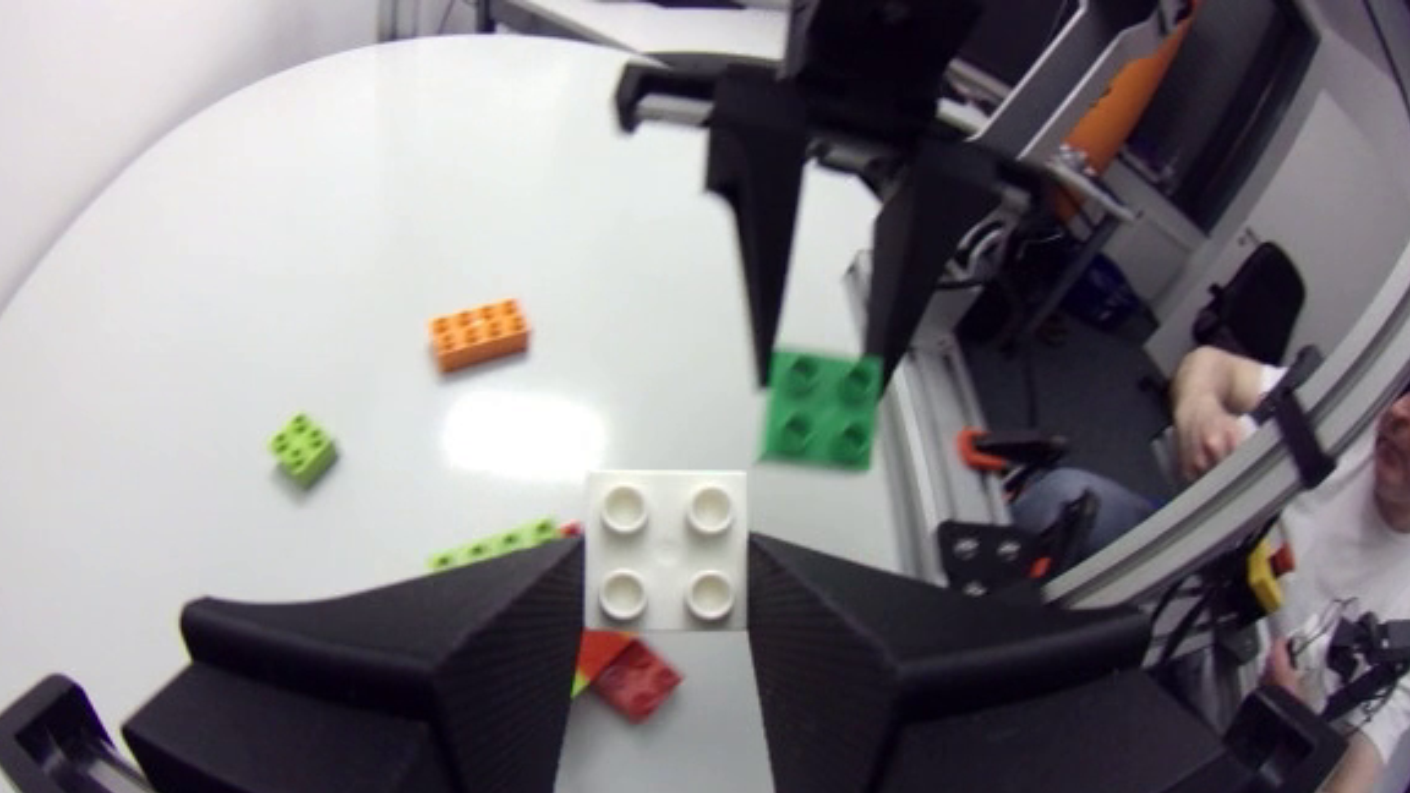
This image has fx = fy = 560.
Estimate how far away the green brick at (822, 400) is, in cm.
15.3
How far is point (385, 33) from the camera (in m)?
0.695
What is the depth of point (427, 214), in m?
0.432
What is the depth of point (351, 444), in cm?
29.5
